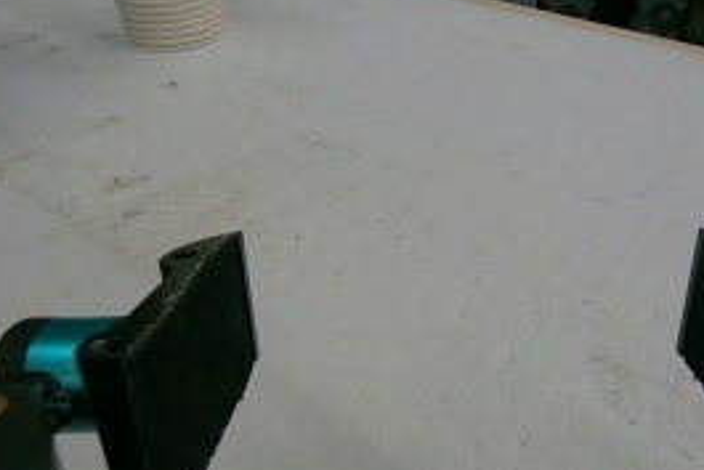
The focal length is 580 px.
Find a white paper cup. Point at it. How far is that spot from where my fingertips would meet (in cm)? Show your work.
Where the fingertips would meet: at (467, 330), depth ≈ 11.2 cm
White paper cup: at (171, 9), depth ≈ 39.7 cm
Forward = object depth − fingertip depth = 39.7 − 11.2 = 28.5 cm
Right of the fingertips ≈ -18.2 cm
Down from the fingertips ≈ -20.6 cm
Straight-line distance = √(forward² + right² + down²) = √(28.5² + (-18.2)² + (-20.6)²) = 39.6 cm
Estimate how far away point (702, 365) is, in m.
0.11
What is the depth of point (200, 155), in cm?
30.7
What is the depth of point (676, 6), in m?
1.49
